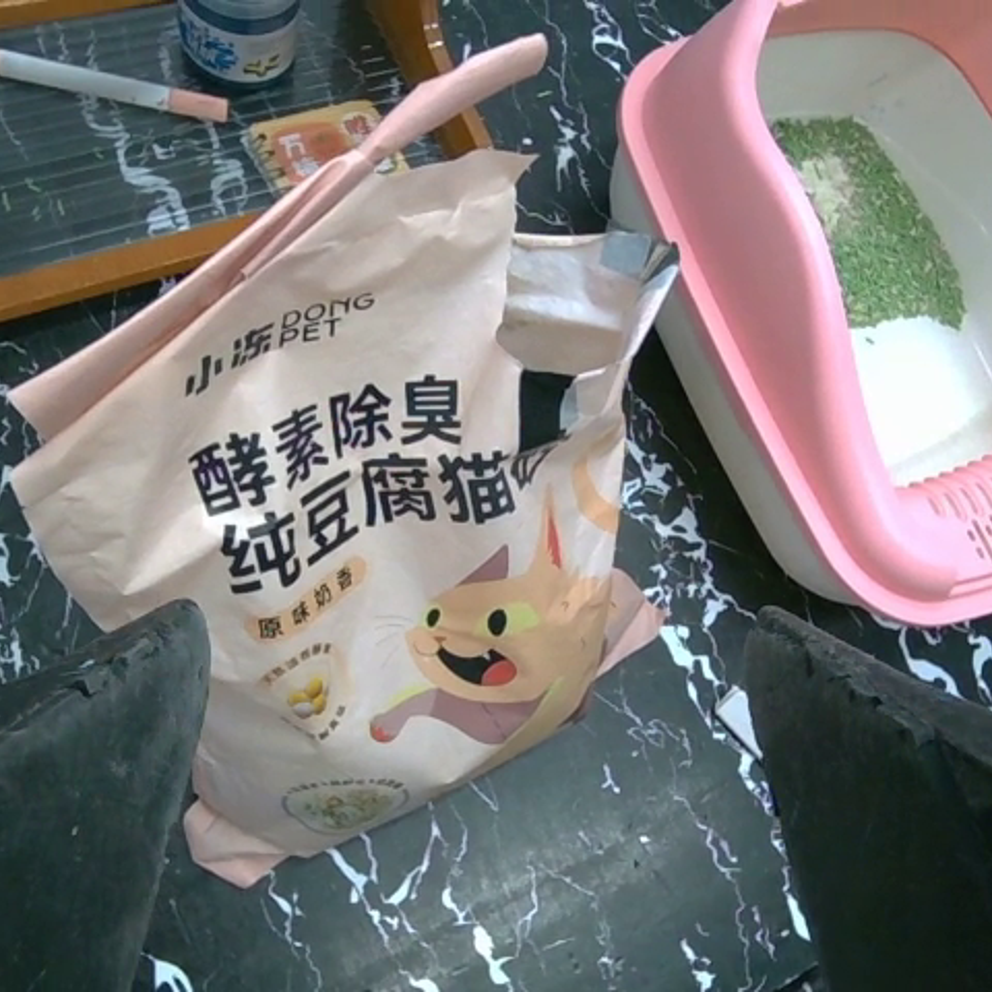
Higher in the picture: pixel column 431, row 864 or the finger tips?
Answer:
The finger tips are higher in the picture.
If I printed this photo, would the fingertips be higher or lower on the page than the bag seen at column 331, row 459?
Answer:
In the photo, the fingertips appear lower than the bag seen at column 331, row 459.
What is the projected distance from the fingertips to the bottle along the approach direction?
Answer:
About 41 centimeters along the axis.
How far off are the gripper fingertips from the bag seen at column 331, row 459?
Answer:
16 centimeters.
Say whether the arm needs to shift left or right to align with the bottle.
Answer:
Left, I think.
